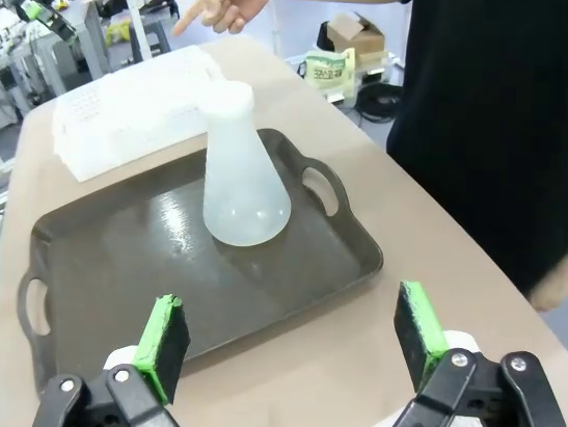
Query: Find the distance between point (27, 175) and the camera. Roughly is fine.
Result: 575 mm
Query: Depth of point (357, 311) from the viewer? Roughly is fine.
Result: 367 mm
Query: For this image, determine the depth of point (281, 374). Roughly is fine.
Result: 329 mm
Query: how far away is point (288, 384) from the camera in this shot
Roughly is fine.
Result: 323 mm
Query: So how much further back is point (172, 11) than point (245, 36), then? Roughly is fine.
Result: 2833 mm
Query: depth from camera for point (509, 38)
Roughly is fine.
Result: 303 mm
